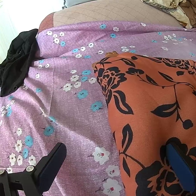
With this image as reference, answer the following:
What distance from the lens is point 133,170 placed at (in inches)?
3.25

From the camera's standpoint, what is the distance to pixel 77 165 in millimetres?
140

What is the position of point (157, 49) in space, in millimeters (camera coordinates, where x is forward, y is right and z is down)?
(320, 183, -164)

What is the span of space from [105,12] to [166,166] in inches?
20.90

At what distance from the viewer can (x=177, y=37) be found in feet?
1.25

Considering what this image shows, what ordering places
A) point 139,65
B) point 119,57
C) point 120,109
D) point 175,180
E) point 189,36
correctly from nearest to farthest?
point 175,180
point 120,109
point 139,65
point 119,57
point 189,36

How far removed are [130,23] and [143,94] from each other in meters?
0.42

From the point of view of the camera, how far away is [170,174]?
0.229ft

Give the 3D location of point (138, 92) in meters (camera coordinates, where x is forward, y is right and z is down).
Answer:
(0.120, 0.043, -0.006)

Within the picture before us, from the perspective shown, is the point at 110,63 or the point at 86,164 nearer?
the point at 86,164

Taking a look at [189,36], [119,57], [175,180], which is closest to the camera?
[175,180]

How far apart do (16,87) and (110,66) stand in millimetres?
343

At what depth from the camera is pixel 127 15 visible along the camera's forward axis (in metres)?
0.40

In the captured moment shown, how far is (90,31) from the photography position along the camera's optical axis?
0.41 metres

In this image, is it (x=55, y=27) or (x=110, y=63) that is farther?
(x=55, y=27)

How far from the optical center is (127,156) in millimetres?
92

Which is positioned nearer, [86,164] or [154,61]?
[86,164]

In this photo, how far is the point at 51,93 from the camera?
0.27 m

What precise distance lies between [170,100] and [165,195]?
9.6 cm

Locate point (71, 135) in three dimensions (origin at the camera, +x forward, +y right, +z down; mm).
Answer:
(175, -42, 57)

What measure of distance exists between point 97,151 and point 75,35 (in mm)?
431

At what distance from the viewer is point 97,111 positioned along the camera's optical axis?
0.20 m

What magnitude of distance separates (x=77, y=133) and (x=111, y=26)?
0.41m
